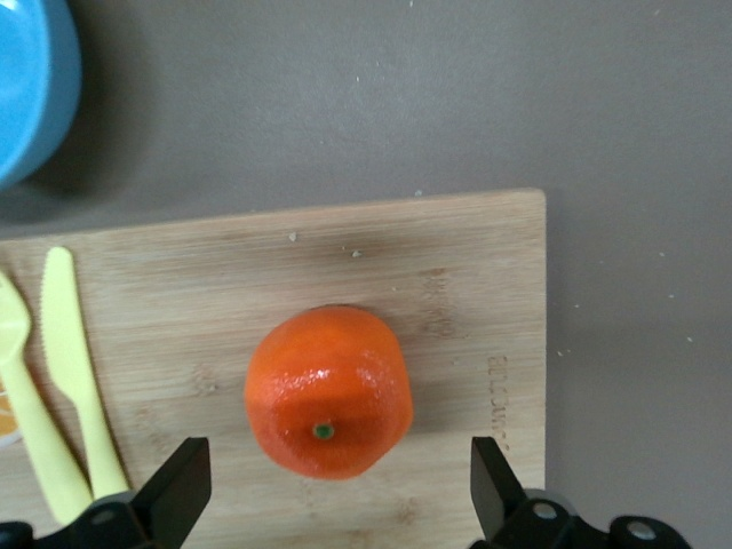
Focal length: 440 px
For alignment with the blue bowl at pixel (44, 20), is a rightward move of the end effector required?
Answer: no
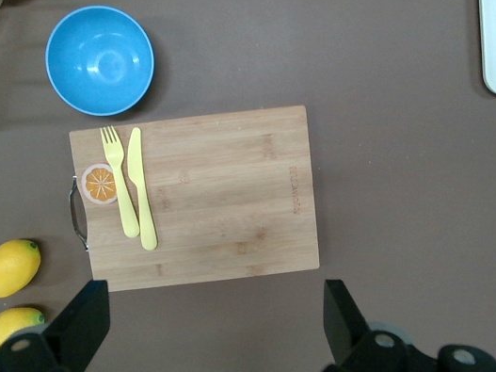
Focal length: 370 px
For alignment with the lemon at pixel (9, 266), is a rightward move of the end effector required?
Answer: no
